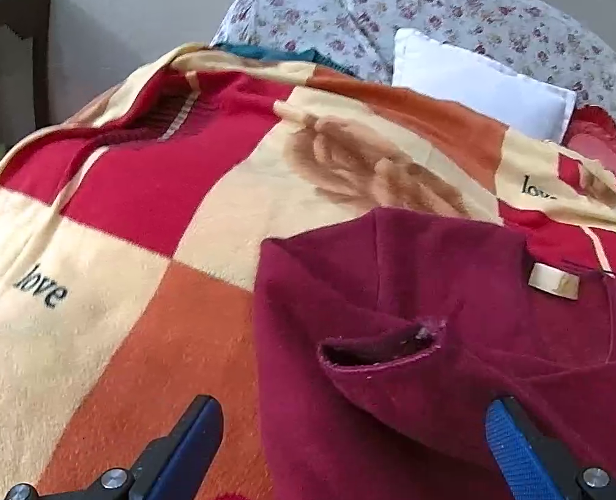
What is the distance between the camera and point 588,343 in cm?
20.5

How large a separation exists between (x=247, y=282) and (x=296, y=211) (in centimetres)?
5.7

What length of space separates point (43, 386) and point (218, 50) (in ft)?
1.38

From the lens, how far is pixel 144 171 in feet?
0.85

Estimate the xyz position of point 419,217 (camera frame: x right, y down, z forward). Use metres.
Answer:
(0.066, -0.020, 0.217)

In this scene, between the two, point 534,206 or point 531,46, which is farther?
point 531,46

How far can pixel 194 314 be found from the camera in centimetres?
19.7

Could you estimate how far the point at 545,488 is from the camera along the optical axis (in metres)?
0.06

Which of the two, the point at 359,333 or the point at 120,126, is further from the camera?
the point at 120,126

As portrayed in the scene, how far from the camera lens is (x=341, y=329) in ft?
0.55

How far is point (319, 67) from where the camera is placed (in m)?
0.44

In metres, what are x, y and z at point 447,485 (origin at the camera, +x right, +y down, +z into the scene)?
(0.058, 0.100, 0.130)

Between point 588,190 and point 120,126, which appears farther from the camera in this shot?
point 588,190

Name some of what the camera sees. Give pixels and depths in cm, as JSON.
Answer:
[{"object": "floral quilt", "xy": [449, 13], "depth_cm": 67.0}, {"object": "beige neck label", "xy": [555, 280], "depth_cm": 23.8}, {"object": "white pillow", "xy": [480, 84], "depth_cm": 63.8}]

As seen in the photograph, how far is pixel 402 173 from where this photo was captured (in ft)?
0.98

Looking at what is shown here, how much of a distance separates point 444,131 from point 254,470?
409 millimetres

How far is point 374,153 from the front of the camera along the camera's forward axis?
310 millimetres

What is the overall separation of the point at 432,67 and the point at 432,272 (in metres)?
0.62
